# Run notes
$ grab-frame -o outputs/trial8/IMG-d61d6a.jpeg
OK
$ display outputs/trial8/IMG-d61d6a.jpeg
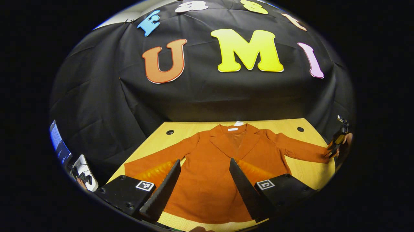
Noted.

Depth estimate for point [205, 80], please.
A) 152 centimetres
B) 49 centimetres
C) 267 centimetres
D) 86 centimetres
B
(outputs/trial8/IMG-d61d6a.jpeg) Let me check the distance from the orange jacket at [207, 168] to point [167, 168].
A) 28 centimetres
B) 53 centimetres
A
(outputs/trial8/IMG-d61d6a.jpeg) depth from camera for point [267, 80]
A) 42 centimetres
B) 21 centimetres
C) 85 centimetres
A
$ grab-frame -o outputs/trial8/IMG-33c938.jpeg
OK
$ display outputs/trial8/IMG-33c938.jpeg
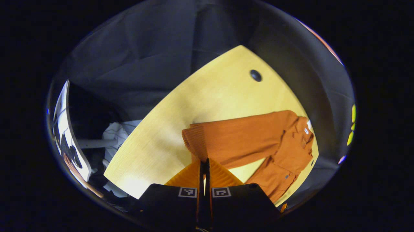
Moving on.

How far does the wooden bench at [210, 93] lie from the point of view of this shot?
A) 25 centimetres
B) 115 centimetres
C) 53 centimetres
A
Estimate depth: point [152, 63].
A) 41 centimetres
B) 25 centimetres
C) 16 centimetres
A
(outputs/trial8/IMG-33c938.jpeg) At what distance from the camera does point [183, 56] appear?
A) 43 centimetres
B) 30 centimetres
A
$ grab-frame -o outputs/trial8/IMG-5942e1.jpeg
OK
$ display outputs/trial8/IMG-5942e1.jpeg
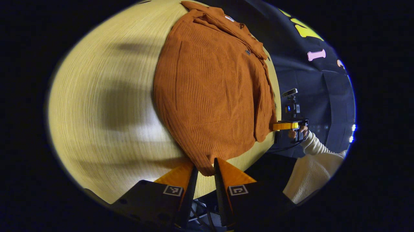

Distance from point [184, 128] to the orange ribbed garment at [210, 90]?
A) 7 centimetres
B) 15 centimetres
A
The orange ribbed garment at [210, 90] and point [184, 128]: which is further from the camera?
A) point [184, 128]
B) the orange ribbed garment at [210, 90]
B
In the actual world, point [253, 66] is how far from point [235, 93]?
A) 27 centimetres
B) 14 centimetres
B
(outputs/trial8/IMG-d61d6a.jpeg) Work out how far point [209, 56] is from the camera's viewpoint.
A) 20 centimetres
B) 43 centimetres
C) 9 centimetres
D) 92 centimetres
B
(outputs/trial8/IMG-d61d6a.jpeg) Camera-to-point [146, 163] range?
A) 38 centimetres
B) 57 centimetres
A
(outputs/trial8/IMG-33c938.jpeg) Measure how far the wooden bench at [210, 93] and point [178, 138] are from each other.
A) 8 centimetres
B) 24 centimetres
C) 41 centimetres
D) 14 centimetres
D
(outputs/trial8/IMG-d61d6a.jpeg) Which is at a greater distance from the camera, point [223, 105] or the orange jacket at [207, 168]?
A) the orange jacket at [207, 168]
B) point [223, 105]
B
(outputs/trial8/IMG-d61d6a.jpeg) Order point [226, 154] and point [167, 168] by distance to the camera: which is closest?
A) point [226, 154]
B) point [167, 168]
B
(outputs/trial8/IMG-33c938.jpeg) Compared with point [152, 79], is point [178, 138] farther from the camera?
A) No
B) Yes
A
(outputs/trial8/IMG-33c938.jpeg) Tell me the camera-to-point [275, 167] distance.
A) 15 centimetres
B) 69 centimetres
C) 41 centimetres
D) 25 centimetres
D
